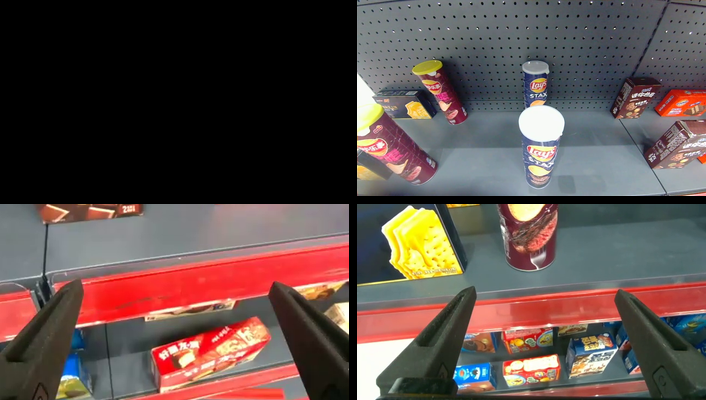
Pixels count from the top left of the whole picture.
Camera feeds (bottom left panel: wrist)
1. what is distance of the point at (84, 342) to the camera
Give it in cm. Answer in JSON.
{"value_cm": 57.0}
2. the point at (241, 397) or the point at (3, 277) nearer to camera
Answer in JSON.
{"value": "point at (3, 277)"}
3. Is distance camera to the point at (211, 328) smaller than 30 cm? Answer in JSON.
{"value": false}
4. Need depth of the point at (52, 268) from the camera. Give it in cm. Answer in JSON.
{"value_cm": 18.4}
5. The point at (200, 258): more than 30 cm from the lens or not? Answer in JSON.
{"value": false}
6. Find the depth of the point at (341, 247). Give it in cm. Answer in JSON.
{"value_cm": 22.4}
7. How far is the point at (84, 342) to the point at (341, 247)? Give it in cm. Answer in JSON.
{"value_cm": 52.2}
